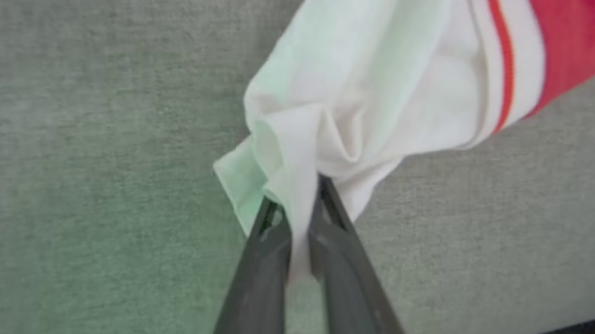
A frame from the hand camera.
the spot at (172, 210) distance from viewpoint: 11.6 centimetres
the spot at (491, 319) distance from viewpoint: 14.3 centimetres
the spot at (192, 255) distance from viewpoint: 12.1 centimetres
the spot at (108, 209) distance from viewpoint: 11.4 centimetres
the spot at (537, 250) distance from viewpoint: 13.8 centimetres
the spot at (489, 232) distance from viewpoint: 13.3 centimetres
